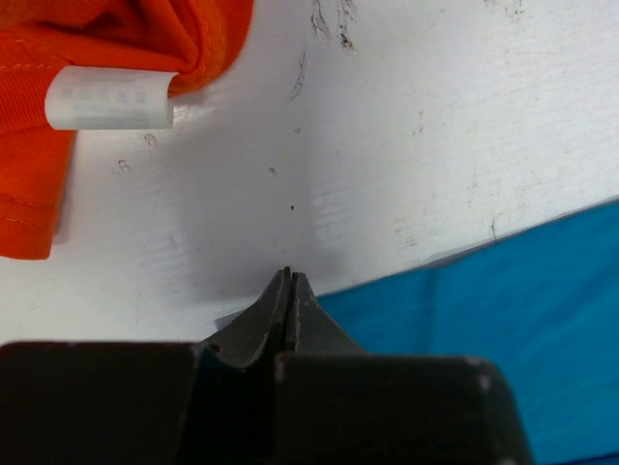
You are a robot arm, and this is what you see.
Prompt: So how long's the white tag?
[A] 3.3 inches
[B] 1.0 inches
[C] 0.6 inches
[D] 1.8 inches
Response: B

